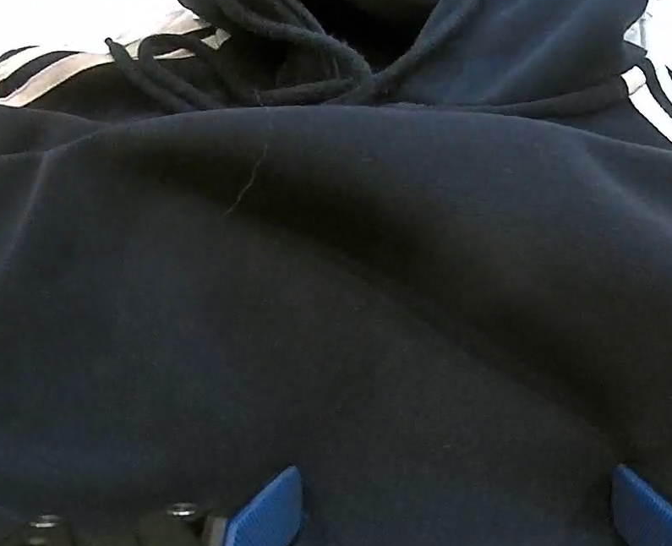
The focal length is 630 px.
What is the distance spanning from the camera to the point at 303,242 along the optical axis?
0.459 feet

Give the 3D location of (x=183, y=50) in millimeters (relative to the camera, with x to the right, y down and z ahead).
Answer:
(-68, -95, 255)

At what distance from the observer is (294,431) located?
129 mm

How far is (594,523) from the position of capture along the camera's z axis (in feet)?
0.36

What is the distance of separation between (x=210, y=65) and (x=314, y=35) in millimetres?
49

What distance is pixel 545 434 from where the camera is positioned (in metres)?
0.12

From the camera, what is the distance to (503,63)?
8.48 inches

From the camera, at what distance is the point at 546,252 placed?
11.9 centimetres

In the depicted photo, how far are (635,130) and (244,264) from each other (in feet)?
0.48

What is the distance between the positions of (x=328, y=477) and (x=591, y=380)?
0.189 feet

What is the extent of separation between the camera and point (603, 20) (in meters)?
0.22

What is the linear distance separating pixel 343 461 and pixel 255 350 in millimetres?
30

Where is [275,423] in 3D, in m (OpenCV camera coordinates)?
(-0.013, 0.031, 0.130)

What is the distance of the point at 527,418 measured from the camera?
121mm

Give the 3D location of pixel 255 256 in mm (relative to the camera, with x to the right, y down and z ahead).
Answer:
(-18, -4, 142)

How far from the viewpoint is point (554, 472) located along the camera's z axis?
0.12m

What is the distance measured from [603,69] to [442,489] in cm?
17.3
